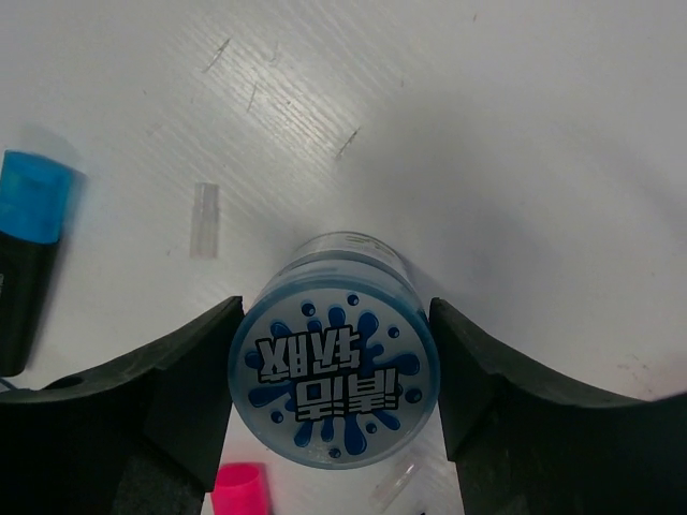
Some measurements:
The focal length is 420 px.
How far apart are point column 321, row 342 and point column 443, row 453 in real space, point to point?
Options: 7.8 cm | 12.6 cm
12.6 cm

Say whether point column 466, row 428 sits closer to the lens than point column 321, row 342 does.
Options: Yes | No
Yes

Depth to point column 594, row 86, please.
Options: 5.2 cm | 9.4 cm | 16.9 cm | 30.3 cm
16.9 cm

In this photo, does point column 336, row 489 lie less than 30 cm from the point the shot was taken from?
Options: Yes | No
Yes

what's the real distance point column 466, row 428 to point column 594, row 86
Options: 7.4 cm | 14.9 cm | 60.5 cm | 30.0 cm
14.9 cm

